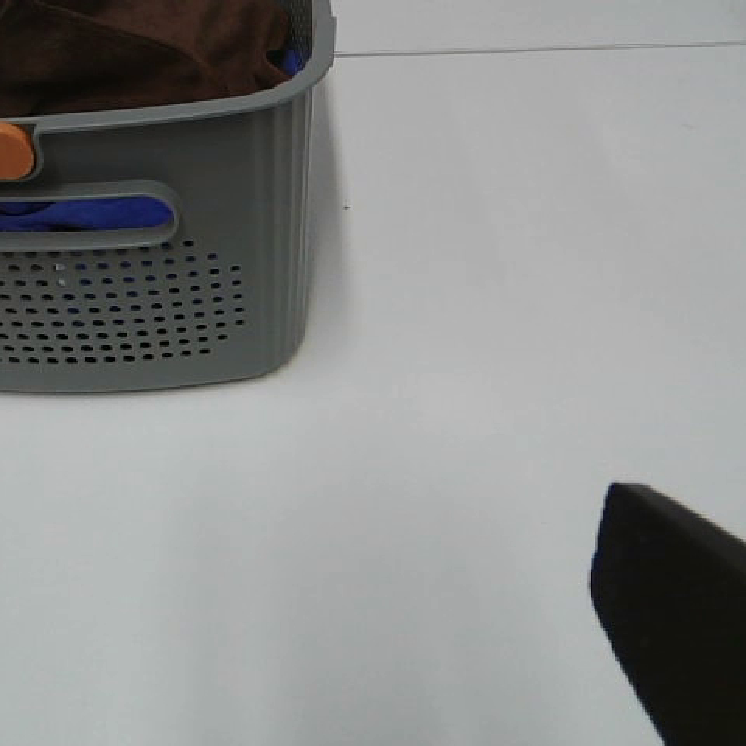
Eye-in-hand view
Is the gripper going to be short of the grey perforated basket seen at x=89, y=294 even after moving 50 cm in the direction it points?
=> No.
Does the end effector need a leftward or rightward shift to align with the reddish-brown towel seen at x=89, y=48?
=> Left.
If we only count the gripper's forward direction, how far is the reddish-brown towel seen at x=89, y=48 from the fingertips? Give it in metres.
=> 0.384 m.
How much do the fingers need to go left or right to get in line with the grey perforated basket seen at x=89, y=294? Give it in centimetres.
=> 9.5 cm left.
